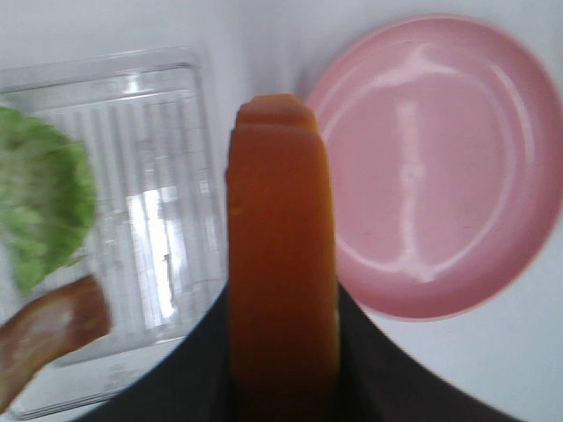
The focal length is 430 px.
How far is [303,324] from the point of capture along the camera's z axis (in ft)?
0.225

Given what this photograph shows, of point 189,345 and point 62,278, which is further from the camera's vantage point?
point 62,278

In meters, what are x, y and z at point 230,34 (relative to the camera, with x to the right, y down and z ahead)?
(-0.034, -0.109, 0.301)

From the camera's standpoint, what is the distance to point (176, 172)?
0.303m

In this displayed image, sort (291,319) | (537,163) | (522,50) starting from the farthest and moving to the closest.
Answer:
(537,163)
(522,50)
(291,319)

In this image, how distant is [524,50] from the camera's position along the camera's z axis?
0.296 metres

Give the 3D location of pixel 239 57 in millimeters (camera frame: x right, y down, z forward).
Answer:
(-28, -94, 303)

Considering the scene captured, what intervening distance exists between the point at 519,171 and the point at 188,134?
0.811 feet

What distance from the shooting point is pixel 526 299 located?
0.355 m

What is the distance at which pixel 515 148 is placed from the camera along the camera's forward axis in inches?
12.98

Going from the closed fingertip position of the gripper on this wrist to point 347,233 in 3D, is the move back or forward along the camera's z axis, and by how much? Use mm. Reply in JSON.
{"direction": "forward", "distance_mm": 198}

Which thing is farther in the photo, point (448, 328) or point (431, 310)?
point (448, 328)

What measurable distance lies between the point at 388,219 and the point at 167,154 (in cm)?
16.7

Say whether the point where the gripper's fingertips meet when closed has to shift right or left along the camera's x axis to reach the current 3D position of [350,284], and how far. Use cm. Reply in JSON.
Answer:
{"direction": "right", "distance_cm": 5.1}

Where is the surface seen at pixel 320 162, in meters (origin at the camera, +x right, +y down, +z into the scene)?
(0.007, -0.005, 0.074)

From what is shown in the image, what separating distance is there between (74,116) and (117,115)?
0.027 metres

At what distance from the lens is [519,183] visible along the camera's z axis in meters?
0.331

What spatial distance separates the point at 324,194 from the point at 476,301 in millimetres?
294

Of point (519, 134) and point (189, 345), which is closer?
point (189, 345)

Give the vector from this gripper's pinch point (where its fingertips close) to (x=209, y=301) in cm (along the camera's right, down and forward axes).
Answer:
(-5.0, 4.8, 19.3)

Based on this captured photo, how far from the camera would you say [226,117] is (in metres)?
0.306

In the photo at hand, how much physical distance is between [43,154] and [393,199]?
240 millimetres

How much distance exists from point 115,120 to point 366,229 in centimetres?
19.3

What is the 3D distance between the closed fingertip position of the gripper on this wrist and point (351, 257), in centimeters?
20.6

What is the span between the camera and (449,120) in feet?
1.060

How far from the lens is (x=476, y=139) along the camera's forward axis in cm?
32.8

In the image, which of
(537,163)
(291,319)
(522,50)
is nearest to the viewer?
(291,319)
